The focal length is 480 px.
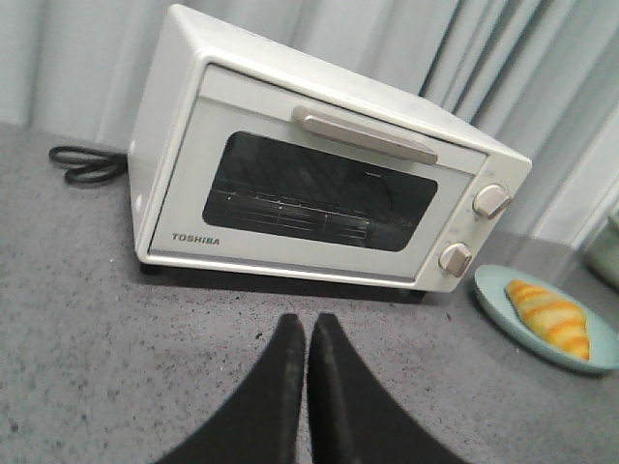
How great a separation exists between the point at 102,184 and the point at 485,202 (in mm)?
414

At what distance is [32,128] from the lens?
0.59m

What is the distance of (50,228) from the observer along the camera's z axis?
0.43 metres

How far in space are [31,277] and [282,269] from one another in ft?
0.67

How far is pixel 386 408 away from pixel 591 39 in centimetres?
86.9

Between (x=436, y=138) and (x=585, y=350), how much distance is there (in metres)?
0.34

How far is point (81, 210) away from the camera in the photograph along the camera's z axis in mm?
477

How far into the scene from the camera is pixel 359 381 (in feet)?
0.27

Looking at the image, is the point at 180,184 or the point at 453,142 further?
the point at 453,142

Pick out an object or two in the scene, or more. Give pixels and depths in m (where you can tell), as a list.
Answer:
- door handle (364, 134): 0.377 m
- black power cord (87, 162)

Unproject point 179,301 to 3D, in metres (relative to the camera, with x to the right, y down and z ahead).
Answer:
(-0.112, 0.076, 0.411)

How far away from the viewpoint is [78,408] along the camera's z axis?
292mm

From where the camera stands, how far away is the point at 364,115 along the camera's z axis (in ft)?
1.28

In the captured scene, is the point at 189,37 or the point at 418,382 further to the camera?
the point at 418,382

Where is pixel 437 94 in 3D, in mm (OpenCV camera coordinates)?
(198, -184, 742)

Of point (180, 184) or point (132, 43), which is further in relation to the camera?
point (132, 43)

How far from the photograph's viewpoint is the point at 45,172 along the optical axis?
51.3 centimetres

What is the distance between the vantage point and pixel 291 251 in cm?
44.5
